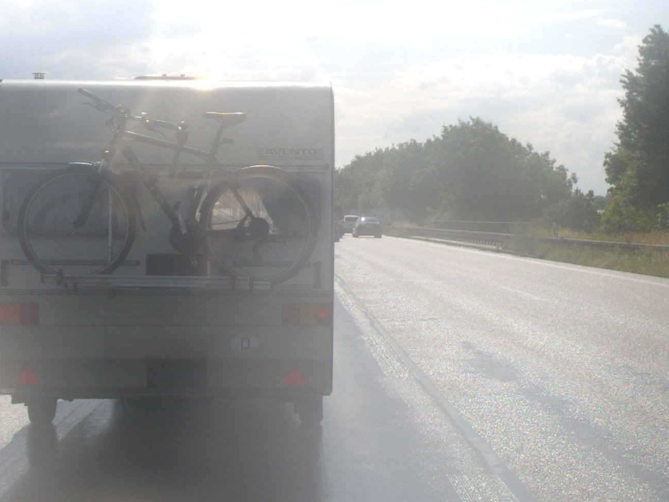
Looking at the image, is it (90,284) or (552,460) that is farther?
(552,460)

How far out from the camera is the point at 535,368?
17.7 meters

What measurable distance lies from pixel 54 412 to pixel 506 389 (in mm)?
5684

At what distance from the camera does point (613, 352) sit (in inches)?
775

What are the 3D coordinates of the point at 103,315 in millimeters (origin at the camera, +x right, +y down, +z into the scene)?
(-1399, 391, 10631)

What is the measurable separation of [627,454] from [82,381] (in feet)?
11.5

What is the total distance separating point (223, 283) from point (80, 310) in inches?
37.8

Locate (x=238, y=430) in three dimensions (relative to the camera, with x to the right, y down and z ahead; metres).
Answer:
(-0.59, 1.10, 10.85)

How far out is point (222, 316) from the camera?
419 inches

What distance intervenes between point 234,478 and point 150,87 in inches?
97.9

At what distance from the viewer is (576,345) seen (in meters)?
20.5

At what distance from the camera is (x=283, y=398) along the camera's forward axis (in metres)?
10.8

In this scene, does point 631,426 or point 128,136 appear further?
point 631,426

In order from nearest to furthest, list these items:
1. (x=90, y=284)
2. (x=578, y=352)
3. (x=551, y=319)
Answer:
(x=90, y=284) → (x=578, y=352) → (x=551, y=319)

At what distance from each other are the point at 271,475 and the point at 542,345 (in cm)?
1034

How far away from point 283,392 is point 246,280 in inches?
33.2

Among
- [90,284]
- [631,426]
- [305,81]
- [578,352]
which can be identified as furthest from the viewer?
[578,352]

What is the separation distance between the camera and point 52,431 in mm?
12309

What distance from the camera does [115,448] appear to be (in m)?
11.0

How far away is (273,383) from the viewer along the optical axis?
10.7 meters

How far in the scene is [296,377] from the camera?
1074 cm

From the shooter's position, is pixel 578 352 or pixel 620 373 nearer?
pixel 620 373

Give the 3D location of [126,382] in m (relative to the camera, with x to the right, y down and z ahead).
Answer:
(-1.27, 0.80, 10.76)
